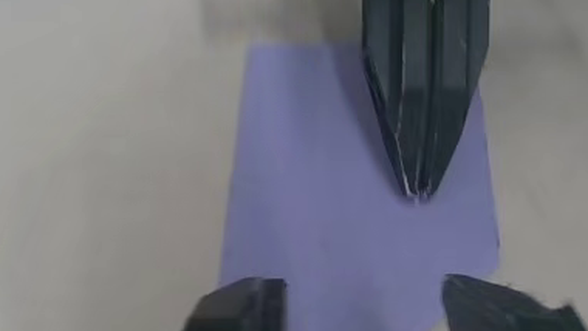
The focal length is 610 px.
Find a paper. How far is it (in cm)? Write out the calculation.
Pixel: (319, 220)
Endpoints: (223, 249), (497, 249)
Span in the image = 497 − 223 = 274 px
True span ≈ 7.0 cm
Distance = focal length × true span ÷ span in the image = 610 × 7.0 ÷ 274 = 15.6 cm
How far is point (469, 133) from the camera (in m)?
0.173
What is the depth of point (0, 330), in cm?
14.7
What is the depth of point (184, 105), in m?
0.178
